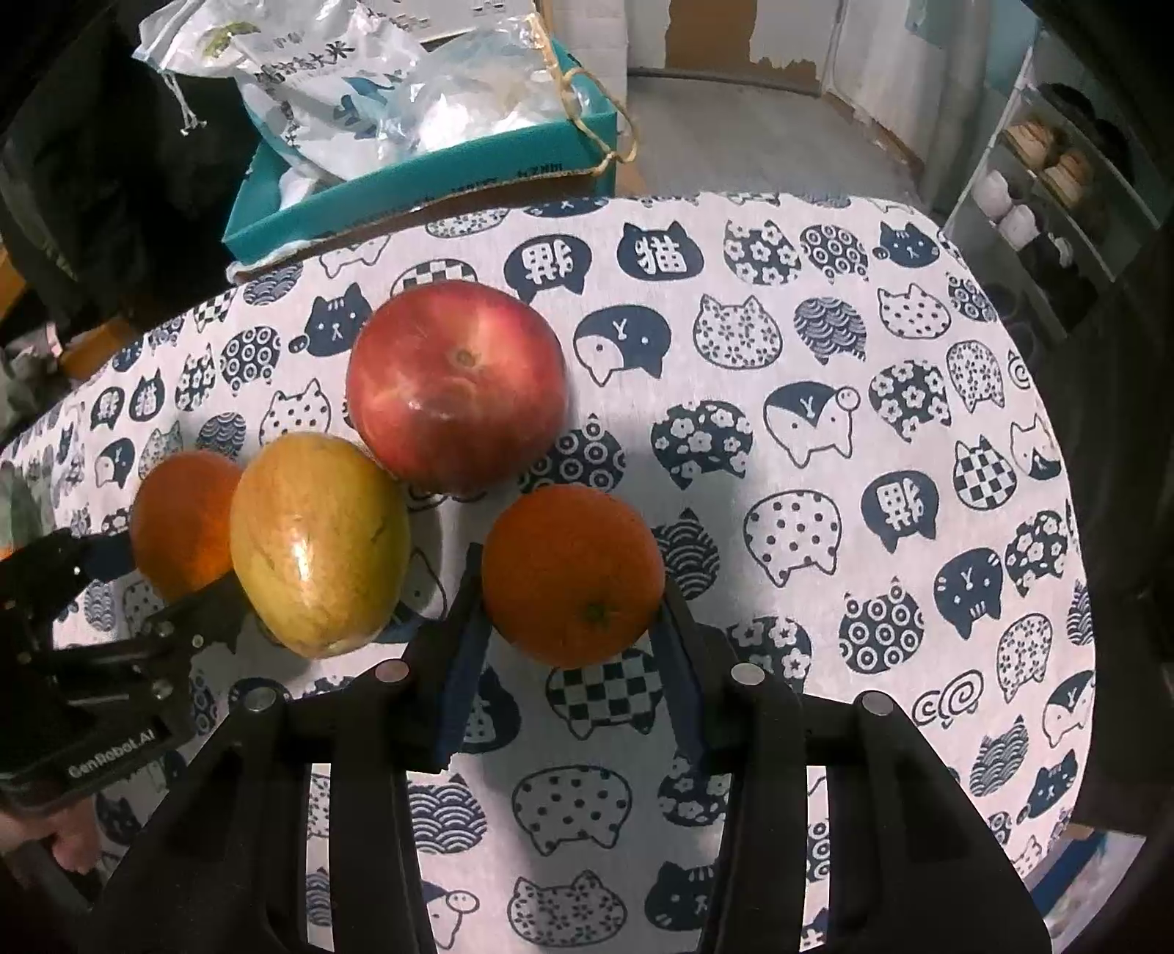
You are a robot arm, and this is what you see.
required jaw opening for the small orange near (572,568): 4.3 centimeters
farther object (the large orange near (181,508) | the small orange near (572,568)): the large orange
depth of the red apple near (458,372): 12.2 centimeters
